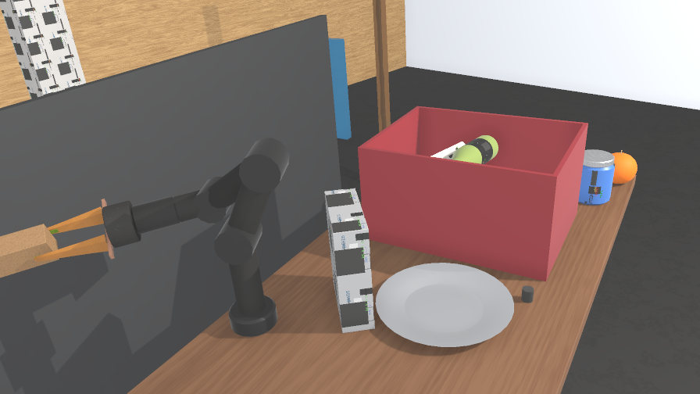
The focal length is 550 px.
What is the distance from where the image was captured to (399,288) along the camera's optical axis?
1.052 metres

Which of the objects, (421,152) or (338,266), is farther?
(421,152)

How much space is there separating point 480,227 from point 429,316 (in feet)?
0.701

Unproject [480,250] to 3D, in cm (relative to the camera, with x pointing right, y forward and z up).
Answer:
(26.1, 110.4, -10.7)

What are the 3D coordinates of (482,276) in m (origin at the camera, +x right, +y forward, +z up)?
(0.254, 1.060, -0.152)

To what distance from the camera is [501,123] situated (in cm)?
127.8

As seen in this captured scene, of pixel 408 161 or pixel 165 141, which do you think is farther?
pixel 165 141

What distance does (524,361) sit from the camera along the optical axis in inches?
34.42

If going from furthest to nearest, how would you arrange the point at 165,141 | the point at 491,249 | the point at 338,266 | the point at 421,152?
the point at 421,152 > the point at 165,141 > the point at 491,249 > the point at 338,266

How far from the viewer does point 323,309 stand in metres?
1.030

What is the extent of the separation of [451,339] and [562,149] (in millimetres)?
558

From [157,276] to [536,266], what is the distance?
34.64 inches

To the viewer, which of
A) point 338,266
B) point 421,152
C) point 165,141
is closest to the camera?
point 338,266

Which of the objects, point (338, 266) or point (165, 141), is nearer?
point (338, 266)

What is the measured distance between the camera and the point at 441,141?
4.520ft

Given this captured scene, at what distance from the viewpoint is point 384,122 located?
2747 mm

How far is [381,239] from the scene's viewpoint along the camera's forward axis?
122.5 centimetres

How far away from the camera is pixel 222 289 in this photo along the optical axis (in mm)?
1562

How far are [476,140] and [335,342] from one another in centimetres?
56.7

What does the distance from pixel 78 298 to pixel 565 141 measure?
1107mm

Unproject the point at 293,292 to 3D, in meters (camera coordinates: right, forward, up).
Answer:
(-0.111, 1.083, -0.188)

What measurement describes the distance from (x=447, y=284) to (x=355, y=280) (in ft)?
0.764

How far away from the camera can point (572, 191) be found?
115.6cm
